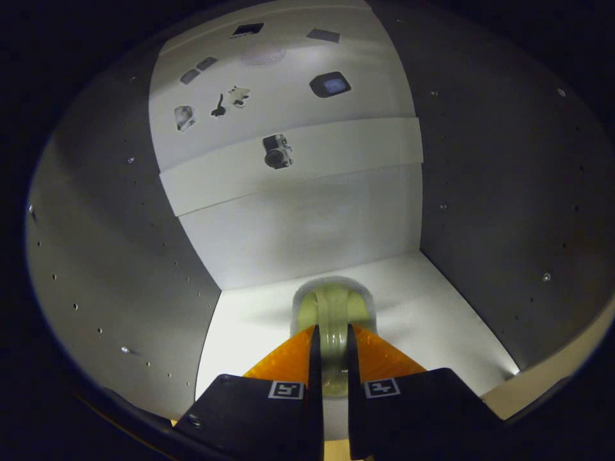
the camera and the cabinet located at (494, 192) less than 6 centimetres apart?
no
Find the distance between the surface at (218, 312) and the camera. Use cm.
Roughly 25.6 centimetres from the viewpoint.
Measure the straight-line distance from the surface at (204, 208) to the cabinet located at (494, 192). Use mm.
The distance is about 312 millimetres.
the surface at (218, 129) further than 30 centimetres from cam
no
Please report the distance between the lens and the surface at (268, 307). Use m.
Roughly 0.248 metres from the viewpoint.
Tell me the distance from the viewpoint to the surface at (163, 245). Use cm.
Close to 20.7 centimetres.
